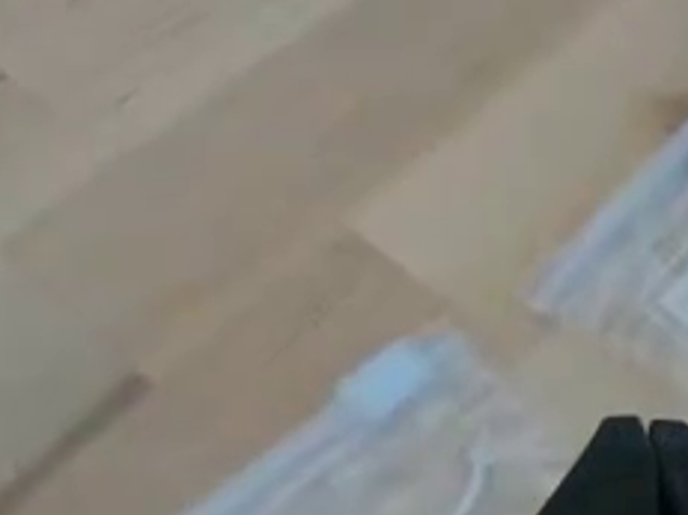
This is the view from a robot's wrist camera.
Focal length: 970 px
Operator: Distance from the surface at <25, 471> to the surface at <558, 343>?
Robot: Approximately 9 cm.
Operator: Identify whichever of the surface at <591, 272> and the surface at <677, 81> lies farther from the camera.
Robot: The surface at <677, 81>.
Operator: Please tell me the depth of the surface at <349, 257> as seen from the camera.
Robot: Approximately 19 cm.
